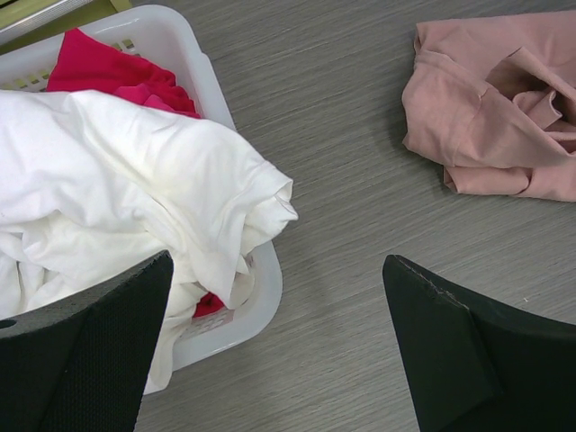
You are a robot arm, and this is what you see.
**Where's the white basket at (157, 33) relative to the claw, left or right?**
left

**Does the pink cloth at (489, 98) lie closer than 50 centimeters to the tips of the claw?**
yes

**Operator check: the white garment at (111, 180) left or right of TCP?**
left

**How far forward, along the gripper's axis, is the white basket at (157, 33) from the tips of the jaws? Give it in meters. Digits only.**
0.210

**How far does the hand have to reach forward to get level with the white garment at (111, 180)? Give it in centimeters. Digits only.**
7.1

